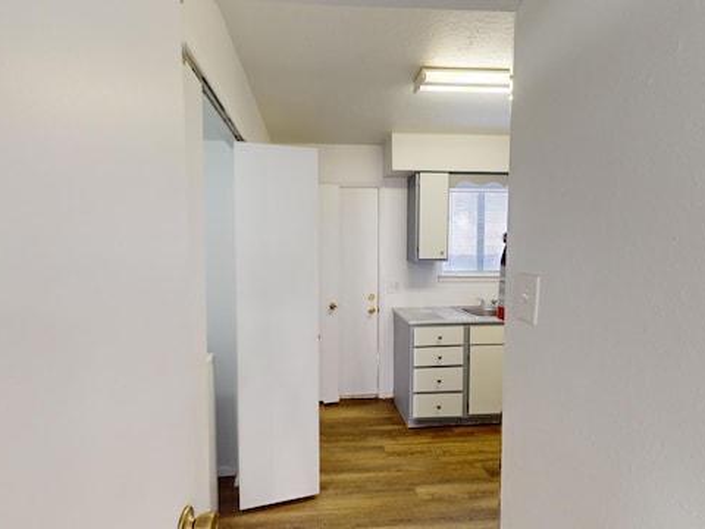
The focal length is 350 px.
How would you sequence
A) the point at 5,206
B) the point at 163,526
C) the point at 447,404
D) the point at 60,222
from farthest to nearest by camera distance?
the point at 447,404
the point at 163,526
the point at 60,222
the point at 5,206

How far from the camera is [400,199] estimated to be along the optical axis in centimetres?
333

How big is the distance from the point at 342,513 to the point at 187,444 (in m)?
1.57

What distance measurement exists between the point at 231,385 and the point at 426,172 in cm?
222

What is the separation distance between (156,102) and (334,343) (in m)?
2.89

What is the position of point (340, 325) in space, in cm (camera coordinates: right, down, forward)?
(-12, 57, 329)

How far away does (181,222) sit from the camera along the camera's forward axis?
0.66 meters

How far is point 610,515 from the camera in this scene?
2.11 feet

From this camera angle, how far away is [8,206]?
276 millimetres

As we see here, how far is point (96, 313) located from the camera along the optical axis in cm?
39

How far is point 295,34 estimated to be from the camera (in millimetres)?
1528

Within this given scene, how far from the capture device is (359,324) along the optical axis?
332 centimetres

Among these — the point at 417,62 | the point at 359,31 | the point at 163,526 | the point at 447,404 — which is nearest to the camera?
the point at 163,526

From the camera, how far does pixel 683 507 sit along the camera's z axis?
0.53 m

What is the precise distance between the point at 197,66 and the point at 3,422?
3.68ft

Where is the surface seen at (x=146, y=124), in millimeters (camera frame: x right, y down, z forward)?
(-304, -206, 504)

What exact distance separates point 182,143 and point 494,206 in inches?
122

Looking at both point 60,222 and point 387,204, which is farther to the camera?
point 387,204

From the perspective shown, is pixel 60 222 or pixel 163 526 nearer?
pixel 60 222

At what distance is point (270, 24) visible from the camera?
1454mm

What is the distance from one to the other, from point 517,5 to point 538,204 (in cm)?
53

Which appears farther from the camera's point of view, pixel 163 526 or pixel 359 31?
pixel 359 31

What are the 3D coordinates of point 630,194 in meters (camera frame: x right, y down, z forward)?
(0.47, -0.12, 0.61)
